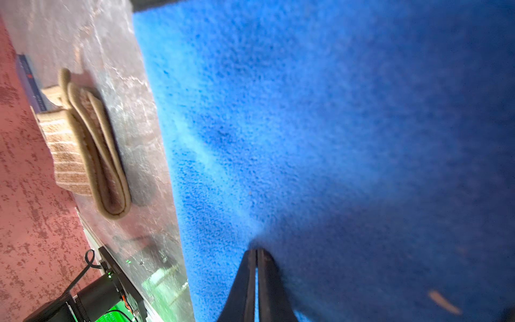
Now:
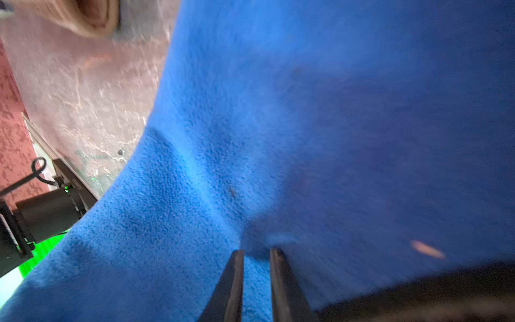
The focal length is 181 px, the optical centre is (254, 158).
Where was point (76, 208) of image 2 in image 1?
[117, 290]
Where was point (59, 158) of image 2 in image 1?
[102, 245]
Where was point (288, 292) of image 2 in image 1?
on the gripper
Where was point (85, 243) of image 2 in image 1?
out of view
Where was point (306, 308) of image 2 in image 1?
on the gripper
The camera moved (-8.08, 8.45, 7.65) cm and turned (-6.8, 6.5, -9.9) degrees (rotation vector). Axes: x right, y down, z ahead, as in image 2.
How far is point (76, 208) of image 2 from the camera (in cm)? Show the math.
Same point in image 1: (117, 290)
Lens distortion: small, but non-square pixels can throw off triangulation
Depth ≈ 28.7 cm
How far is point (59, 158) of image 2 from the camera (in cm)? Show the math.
Same point in image 1: (102, 245)
Lens distortion: small, but non-square pixels can throw off triangulation
Depth ≈ 34.0 cm
